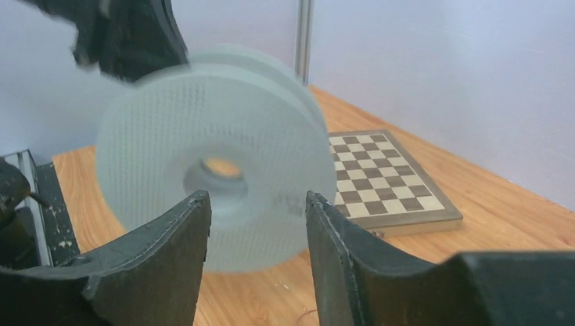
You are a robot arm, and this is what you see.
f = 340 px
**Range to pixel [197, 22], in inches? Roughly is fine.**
30 in

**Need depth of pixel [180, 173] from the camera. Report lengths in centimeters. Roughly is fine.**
26 cm

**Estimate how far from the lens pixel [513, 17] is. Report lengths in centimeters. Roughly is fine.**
57 cm

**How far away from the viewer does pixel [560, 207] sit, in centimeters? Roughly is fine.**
60 cm

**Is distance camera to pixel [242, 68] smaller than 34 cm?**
yes

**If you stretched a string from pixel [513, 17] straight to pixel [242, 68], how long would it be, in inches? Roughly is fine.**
22 in

